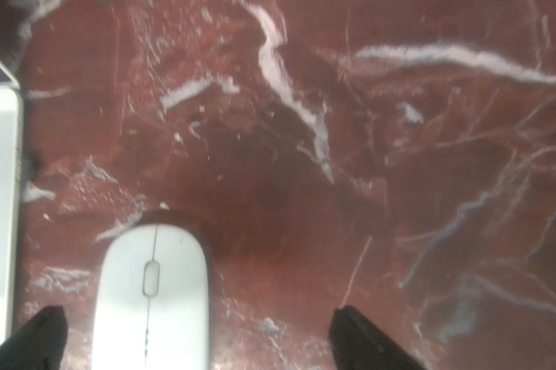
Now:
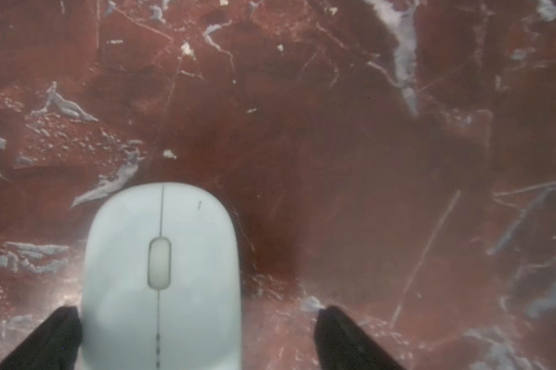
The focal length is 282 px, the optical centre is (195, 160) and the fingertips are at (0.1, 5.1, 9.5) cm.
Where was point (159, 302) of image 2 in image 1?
[149, 306]
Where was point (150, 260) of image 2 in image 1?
[145, 277]
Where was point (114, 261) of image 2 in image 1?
[119, 279]
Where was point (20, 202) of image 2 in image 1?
[59, 238]
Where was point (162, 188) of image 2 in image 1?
[156, 227]
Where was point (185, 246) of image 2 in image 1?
[170, 267]
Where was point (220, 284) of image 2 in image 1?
[194, 296]
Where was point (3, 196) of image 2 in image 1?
[48, 233]
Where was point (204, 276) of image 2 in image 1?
[183, 289]
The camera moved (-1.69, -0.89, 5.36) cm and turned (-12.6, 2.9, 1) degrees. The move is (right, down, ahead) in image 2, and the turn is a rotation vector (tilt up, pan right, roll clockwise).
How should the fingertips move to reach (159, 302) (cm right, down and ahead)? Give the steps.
Match in image 1: (149, 306)
Lens distortion: small
With the camera's turn undone = (149, 306) rotated by (12.6, -2.9, -1) degrees = (140, 236)
Parallax in y = 236 - 302 = -66 px
Pixels from centre = 236 - 160 = 76 px
Depth = (focal length * move down - pixels from centre * move ahead) / parallax = (282 * (-0.89) - 76 * 5.36) / (-66) = (-250.98 - 407.36) / (-66) = -658.34 / (-66) = 10.0 cm
Right of the camera: about -1.3 cm
Down from the camera: about 4.7 cm
Offset = (right, down, depth) - fingertips = (-1.3, 4.7, 10.0) - (0.1, 5.1, 9.5) = (-1.4, -0.4, 0.5) cm
Would the fingertips close on that exact spot? maybe
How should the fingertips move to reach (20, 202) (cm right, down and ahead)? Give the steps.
Match in image 1: (59, 238)
Lens distortion: small
With the camera's turn undone = (59, 238) rotated by (12.6, -2.9, -1) degrees = (47, 178)
Parallax in x = 47 - 20 = 27 px
Pixels from centre = 47 - 195 = -148 px
Depth = (focal length * move right - pixels from centre * move ahead) / parallax = (282 * (-1.69) - (-148) * 5.36) / 27 = (-476.58 - (-793.28)) / 27 = 316.7 / 27 = 11.7 cm
Right of the camera = (x - centre x) * depth / focal length = (20 - 195) * 11.7 / 282 = -7.3 cm
Down from the camera = (y - centre y) * depth / focal length = (202 - 160) * 11.7 / 282 = 1.7 cm
Offset = (right, down, depth) - fingertips = (-7.3, 1.7, 11.7) - (0.1, 5.1, 9.5) = (-7.4, -3.4, 2.2) cm
Would the fingertips close on that exact spot? no
